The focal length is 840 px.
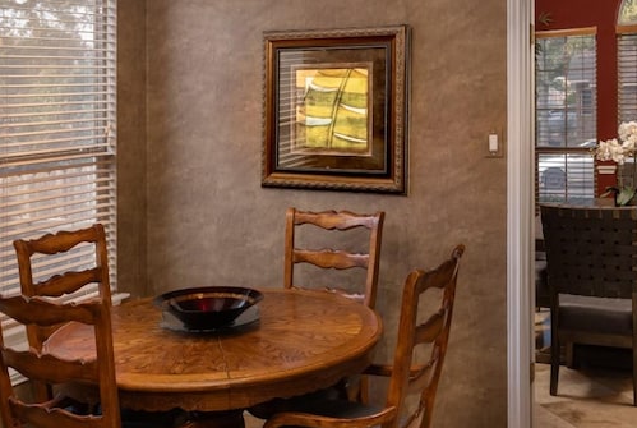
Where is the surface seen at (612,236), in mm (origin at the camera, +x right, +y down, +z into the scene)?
(1447, 113, 4184)

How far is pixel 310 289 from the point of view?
3885mm

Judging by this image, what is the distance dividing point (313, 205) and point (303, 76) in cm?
61

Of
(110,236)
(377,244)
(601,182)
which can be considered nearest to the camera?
(377,244)

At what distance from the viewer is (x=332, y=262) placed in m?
3.61

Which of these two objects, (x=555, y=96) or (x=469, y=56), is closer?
(x=469, y=56)

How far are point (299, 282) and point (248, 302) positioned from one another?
1.20m

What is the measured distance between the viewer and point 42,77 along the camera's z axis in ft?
12.4

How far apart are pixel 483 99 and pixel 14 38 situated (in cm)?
204

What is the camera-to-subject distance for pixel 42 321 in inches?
86.1

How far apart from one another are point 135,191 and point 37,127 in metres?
0.69

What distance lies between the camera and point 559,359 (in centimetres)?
455

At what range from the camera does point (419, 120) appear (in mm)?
3732

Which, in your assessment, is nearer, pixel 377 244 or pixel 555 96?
pixel 377 244

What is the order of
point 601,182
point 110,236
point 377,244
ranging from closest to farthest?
point 377,244
point 110,236
point 601,182

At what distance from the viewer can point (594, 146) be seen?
7.48 meters

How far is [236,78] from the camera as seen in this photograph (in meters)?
4.13

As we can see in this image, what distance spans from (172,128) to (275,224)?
0.76 m

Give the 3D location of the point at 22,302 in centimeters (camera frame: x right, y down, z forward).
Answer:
(-77, 23, 220)

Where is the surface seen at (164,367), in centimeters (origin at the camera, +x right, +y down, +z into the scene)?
(-44, 44, 242)

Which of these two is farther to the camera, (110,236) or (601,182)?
(601,182)

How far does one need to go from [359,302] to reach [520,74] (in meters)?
1.17

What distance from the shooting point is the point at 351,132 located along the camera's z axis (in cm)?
389
